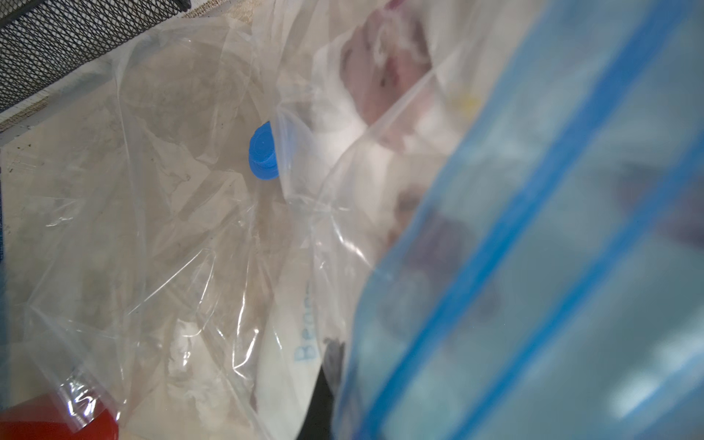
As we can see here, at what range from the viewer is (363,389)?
0.070 metres

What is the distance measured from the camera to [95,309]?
0.845 ft

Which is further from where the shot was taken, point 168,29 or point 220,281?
point 168,29

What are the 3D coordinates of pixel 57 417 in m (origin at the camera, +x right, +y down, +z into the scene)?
(-0.244, 0.161, 0.207)

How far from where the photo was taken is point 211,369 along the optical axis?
0.225 meters

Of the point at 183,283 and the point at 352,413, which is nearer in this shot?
the point at 352,413

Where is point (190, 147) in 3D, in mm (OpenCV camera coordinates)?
(-168, -69, 265)

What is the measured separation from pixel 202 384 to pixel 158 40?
0.367m

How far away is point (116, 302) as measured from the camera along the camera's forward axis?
254mm

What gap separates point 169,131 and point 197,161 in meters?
0.055

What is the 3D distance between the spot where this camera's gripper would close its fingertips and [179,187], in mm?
253

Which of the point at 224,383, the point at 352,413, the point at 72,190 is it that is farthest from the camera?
the point at 72,190

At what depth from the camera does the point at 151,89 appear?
0.951ft

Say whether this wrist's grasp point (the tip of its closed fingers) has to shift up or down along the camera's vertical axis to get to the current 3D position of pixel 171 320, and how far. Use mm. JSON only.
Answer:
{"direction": "down", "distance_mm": 45}

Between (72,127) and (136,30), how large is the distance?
0.144m

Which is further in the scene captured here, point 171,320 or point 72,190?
point 72,190

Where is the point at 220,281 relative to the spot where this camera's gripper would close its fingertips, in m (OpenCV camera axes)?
(-0.119, 0.008, 0.138)

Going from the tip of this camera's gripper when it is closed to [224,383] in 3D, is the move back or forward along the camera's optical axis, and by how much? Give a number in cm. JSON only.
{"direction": "forward", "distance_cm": 12.6}

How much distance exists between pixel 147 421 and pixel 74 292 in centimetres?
15.3

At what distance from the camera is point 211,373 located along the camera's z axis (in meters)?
0.224

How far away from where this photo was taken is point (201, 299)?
23.5 centimetres

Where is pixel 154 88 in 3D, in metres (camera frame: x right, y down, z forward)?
(-0.225, -0.140, 0.289)

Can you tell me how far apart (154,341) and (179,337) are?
29 millimetres

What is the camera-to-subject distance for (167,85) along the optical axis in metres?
0.286

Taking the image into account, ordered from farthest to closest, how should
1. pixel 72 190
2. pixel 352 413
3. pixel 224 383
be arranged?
pixel 72 190
pixel 224 383
pixel 352 413

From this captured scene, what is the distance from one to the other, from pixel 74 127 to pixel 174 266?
0.233m

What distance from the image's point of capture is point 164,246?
25.2 cm
